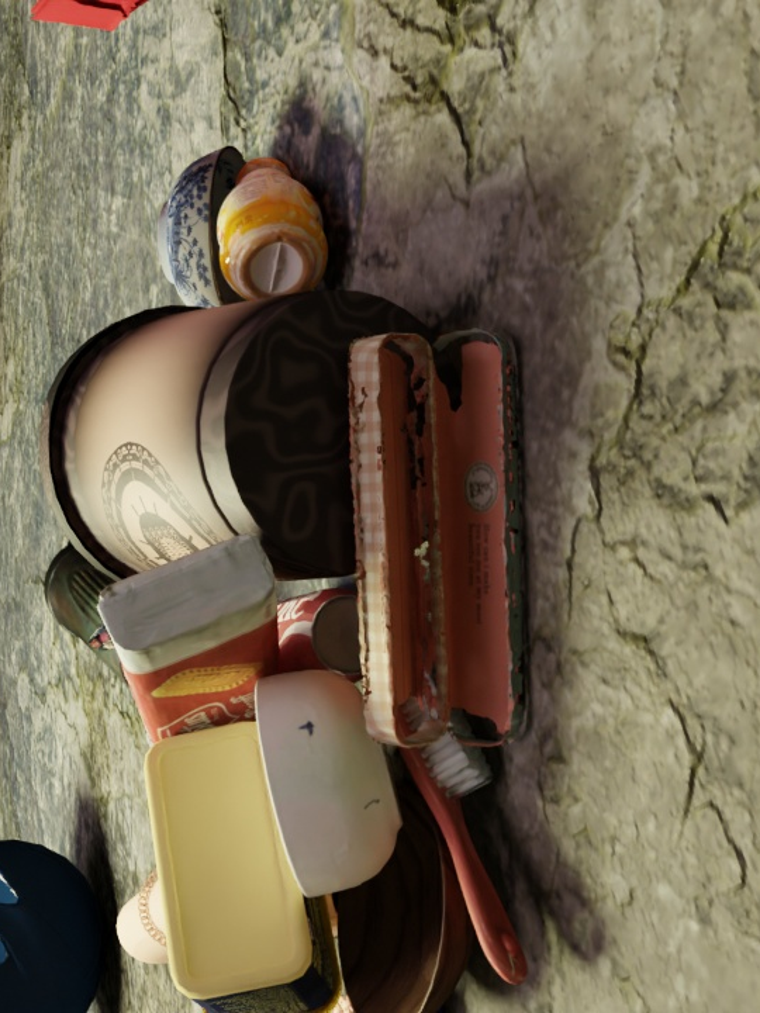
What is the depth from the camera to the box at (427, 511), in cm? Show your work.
Opposite edges: (455, 332), (474, 746)
Real span parallel to the image plane ≈ 18.2 cm
Span in pixels = √((474 − 455)² + (746 − 332)²) = 414 px
Focal length ≈ 1290 px
Depth = focal length × real span / span in pixels = 1290 × 18.2 / 414 = 56.7 cm
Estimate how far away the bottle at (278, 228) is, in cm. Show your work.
Opposite edges: (269, 157), (269, 298)
Real span parallel to the image plane ≈ 8.4 cm
Span in pixels = 298 − 157 = 141 px
Depth = focal length × real span / span in pixels = 1290 × 8.4 / 141 = 76.9 cm
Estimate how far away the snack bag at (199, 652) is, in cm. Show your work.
Opposite edges: (110, 640), (275, 578)
Real span parallel to the image plane ≈ 8.9 cm
Span in pixels = √((275 − 110)² + (640 − 578)²) = 176 px
Depth = focal length × real span / span in pixels = 1290 × 8.9 / 176 = 65.2 cm
